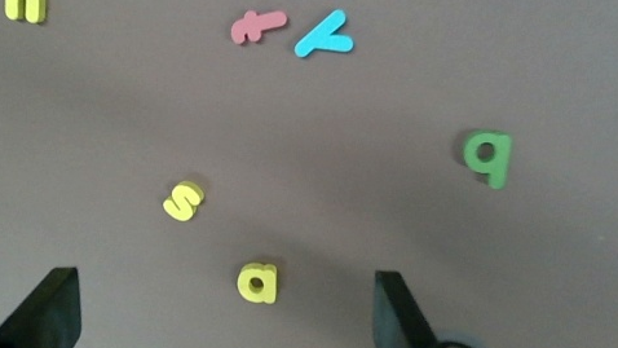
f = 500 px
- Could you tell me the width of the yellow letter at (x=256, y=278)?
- 2.5cm
